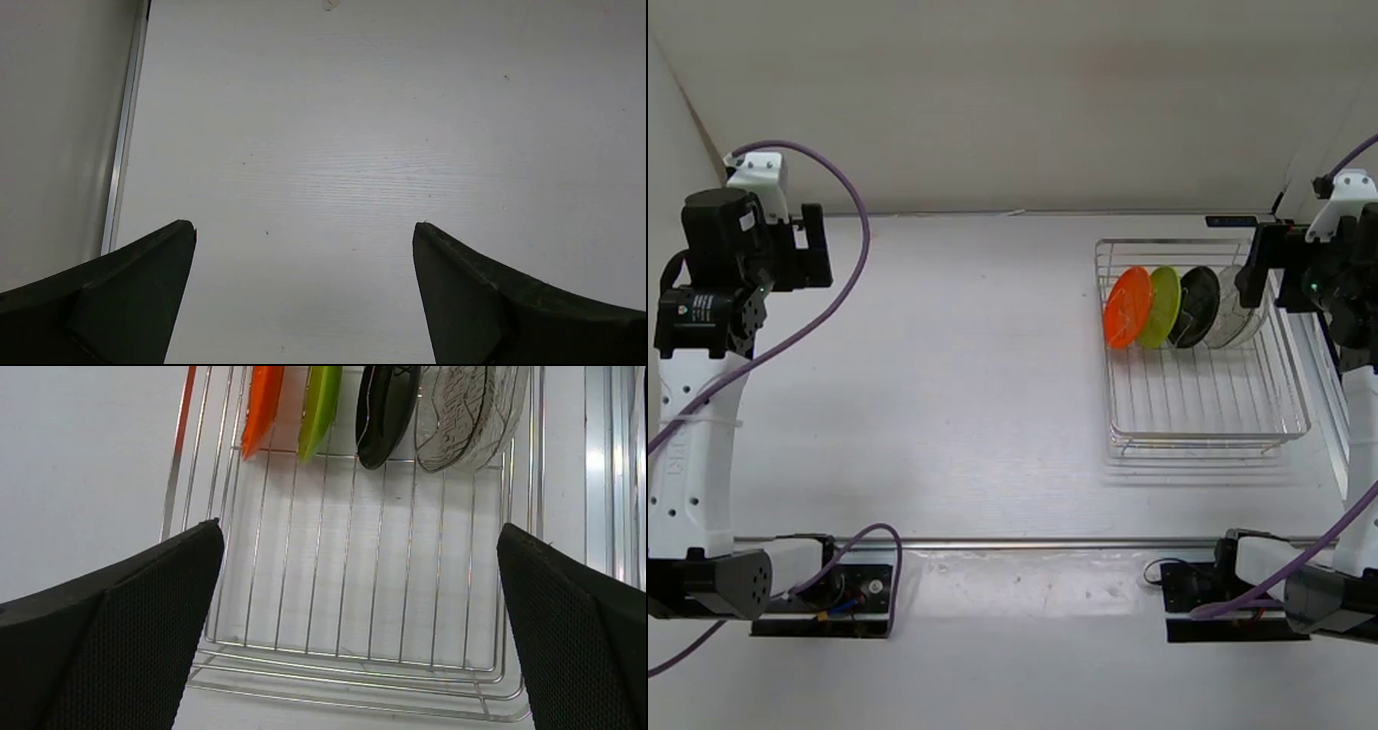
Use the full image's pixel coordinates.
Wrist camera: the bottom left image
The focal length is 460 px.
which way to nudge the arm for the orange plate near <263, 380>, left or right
Left.

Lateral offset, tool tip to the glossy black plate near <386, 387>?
1.2 cm to the right.

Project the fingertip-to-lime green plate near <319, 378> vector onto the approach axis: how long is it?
21.5 cm.

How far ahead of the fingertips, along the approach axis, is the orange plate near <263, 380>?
22.0 cm.

